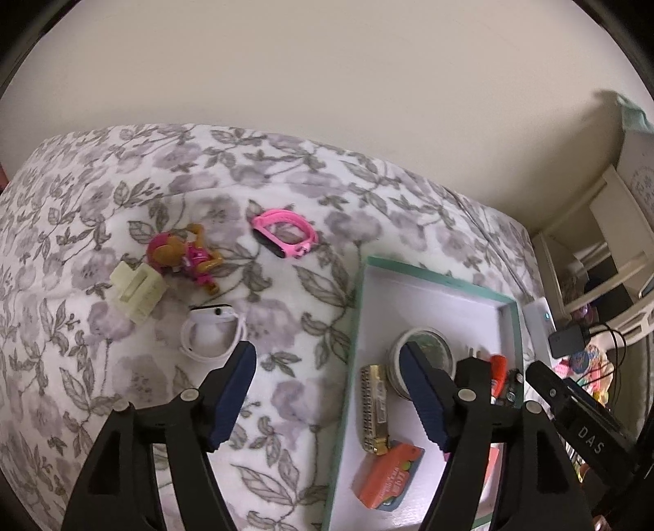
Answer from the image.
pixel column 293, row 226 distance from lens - 272 millimetres.
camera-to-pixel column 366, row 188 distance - 329 millimetres.
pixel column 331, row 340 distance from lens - 229 millimetres.
